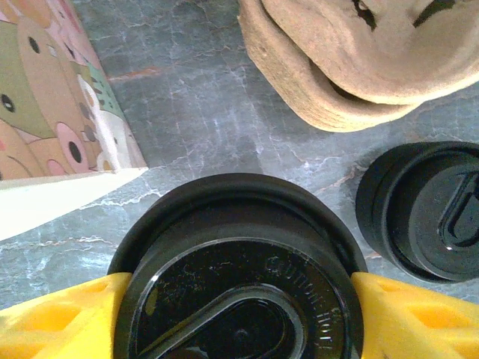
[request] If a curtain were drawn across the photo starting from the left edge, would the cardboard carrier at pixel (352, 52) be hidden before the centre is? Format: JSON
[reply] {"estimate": "no"}
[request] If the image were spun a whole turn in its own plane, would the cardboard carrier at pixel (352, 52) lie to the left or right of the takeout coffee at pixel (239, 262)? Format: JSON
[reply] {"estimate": "right"}
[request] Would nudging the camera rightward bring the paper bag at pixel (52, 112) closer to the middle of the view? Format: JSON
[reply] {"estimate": "no"}
